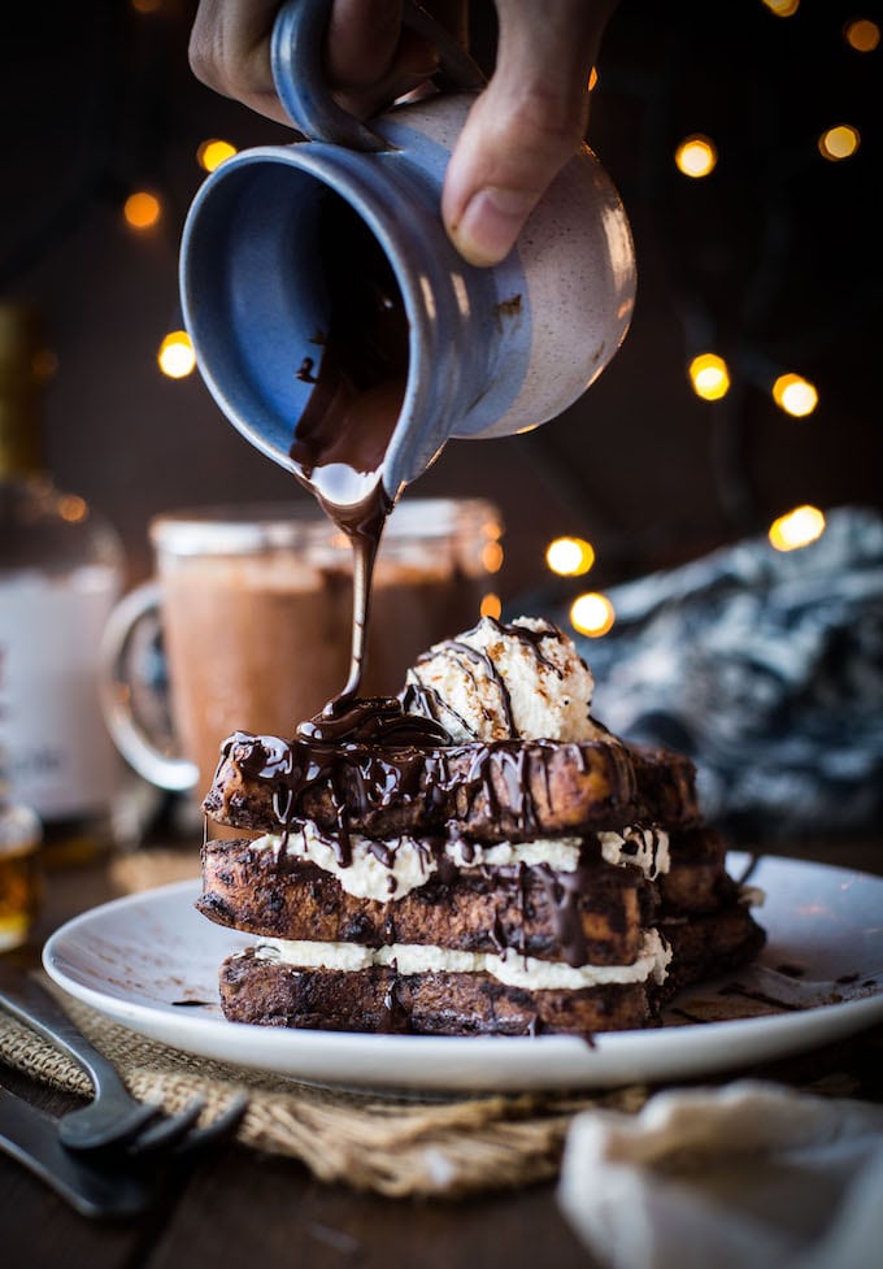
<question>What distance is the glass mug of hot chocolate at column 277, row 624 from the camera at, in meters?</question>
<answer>approximately 0.649 m</answer>
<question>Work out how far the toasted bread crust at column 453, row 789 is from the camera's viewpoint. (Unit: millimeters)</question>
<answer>approximately 435 mm</answer>
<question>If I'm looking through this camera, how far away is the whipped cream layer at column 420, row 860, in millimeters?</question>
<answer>approximately 438 mm</answer>
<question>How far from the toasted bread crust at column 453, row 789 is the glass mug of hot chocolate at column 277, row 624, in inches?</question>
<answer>approximately 8.9 in</answer>
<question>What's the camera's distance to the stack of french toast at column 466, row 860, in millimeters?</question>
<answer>approximately 436 mm</answer>
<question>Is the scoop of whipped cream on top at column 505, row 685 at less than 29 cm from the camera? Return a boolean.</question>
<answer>false</answer>
